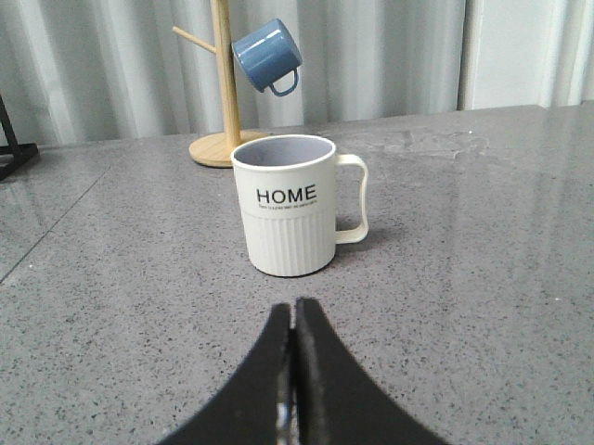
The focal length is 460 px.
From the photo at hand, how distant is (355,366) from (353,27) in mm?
742

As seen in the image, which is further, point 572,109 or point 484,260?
point 572,109

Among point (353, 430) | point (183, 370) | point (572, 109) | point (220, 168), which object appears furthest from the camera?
point (572, 109)

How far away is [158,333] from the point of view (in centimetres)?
31.8

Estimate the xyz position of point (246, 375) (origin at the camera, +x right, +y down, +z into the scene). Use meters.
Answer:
(-0.008, 0.028, 0.079)

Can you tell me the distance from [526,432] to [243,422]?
221 millimetres

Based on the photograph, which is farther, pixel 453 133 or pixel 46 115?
pixel 46 115

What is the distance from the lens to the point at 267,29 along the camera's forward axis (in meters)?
0.560

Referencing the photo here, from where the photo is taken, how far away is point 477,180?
51.5cm

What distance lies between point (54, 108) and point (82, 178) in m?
0.205

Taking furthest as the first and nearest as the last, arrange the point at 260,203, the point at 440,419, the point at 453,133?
the point at 453,133 → the point at 260,203 → the point at 440,419

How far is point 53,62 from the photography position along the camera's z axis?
70.8 cm

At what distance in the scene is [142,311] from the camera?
341 millimetres

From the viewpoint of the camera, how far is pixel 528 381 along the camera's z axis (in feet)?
0.848

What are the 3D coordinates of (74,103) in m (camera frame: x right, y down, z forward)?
(-0.355, -0.176, 0.747)

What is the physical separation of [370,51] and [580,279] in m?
0.533

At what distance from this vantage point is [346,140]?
68.7 cm

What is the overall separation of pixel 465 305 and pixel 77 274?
0.313 m

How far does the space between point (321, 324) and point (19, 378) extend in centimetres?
27.2

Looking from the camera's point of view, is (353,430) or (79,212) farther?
(79,212)

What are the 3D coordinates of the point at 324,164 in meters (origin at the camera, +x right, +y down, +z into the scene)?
(0.022, -0.035, 0.333)

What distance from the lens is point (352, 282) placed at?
356 mm

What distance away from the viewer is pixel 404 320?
1.021ft
